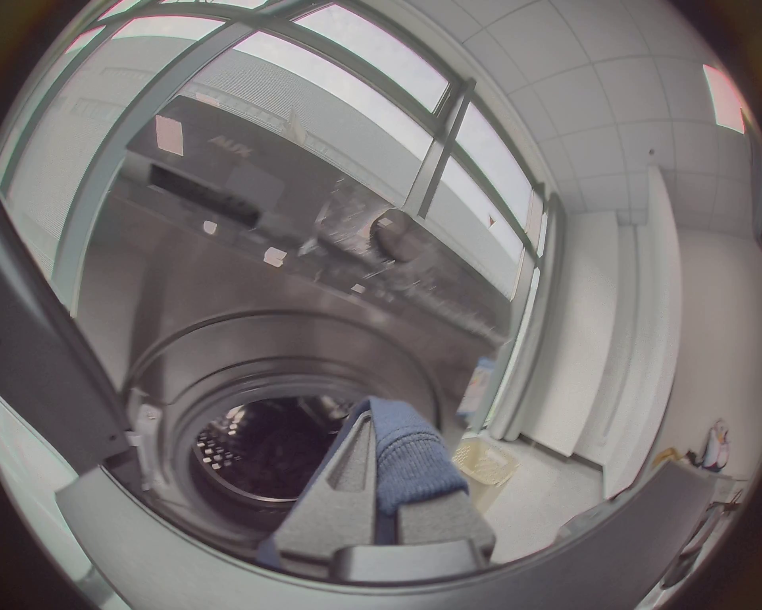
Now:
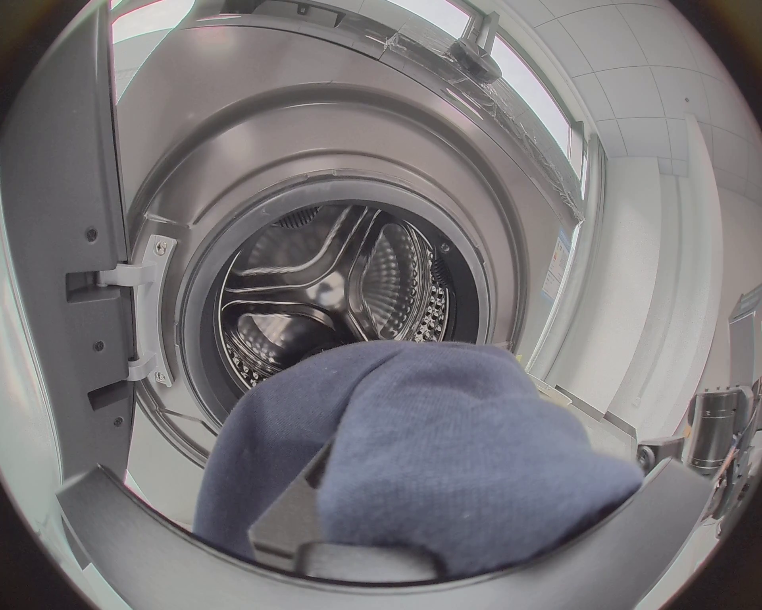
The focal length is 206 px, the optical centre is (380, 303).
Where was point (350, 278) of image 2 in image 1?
hidden
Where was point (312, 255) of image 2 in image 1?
hidden
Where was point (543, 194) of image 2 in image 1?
[459, 342]
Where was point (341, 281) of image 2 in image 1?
hidden
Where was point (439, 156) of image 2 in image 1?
[353, 348]
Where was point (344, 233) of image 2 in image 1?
hidden
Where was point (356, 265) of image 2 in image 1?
hidden
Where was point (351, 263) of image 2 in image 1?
hidden
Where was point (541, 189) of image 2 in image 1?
[458, 339]
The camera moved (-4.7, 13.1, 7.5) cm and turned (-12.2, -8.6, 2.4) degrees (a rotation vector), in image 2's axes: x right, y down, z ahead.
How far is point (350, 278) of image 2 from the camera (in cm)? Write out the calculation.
In image 1: hidden, so can't triangulate
Depth ≈ 44.1 cm
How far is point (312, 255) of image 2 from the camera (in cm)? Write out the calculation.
In image 1: hidden, so can't triangulate
Depth ≈ 41.0 cm
